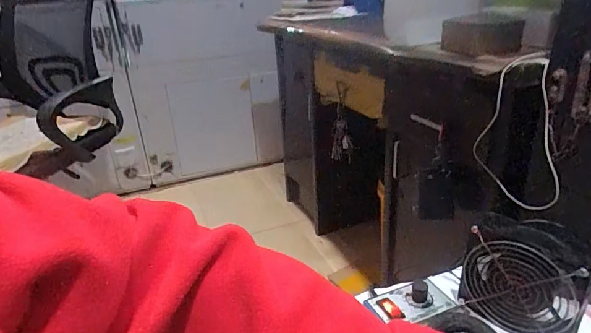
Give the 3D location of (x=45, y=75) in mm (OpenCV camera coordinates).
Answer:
(-827, -299, 1325)

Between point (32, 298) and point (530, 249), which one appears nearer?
point (32, 298)

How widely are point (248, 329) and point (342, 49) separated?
888 mm

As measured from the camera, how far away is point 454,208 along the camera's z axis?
783 millimetres

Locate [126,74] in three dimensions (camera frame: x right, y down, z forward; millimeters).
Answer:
(-710, -385, 1683)

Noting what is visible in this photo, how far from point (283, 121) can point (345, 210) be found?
1.989 feet

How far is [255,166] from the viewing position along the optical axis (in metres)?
2.157

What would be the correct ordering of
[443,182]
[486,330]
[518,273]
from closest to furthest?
[486,330] < [518,273] < [443,182]

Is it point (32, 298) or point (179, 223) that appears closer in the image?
point (32, 298)

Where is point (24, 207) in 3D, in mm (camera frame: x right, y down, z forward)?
(-151, 23, 224)

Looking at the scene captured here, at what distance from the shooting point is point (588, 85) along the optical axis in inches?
20.19

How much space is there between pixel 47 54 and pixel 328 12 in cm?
96.2

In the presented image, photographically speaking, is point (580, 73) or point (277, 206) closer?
point (580, 73)

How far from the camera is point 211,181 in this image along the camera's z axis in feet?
6.422

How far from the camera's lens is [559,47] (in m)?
0.533

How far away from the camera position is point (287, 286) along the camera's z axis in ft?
0.880

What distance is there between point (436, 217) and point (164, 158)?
139.6 cm

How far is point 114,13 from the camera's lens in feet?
5.147

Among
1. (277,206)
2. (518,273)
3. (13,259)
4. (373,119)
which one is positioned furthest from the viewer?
(277,206)

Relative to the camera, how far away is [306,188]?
5.655 ft

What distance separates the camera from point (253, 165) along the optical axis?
2.169m

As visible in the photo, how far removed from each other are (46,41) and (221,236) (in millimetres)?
1389

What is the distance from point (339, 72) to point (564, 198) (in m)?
0.666
